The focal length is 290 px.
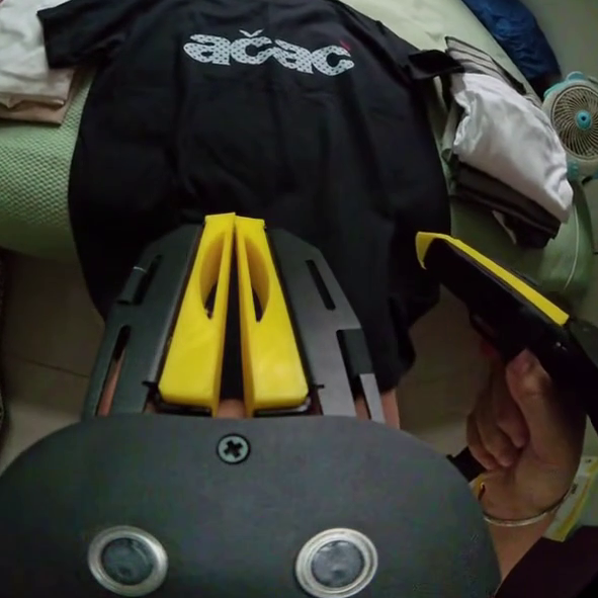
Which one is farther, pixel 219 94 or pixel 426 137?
pixel 426 137

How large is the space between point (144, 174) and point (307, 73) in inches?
13.08

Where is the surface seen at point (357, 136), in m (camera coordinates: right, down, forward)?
(0.099, -0.239, 0.386)

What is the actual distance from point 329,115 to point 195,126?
8.26 inches

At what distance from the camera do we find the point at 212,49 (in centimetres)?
34.2

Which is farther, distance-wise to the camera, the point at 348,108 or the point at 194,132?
the point at 348,108

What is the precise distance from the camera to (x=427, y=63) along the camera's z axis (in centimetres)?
43.9

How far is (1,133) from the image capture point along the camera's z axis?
8.70 inches

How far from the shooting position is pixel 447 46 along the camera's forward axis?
425 mm

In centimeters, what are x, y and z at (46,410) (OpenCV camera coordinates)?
(-70.9, 38.5, 60.5)

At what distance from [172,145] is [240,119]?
4.18 inches

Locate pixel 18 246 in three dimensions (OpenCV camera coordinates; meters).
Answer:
(-0.435, -0.058, 0.298)

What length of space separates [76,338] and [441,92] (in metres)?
1.14

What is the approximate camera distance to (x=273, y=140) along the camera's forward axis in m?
0.35

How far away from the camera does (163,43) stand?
305 mm

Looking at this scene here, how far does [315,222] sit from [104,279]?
0.942 ft

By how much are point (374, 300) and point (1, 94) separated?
63.0 centimetres

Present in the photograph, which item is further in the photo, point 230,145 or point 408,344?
point 408,344

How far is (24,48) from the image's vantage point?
18.4 centimetres

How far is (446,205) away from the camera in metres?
0.43

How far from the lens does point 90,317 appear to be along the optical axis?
2.212ft
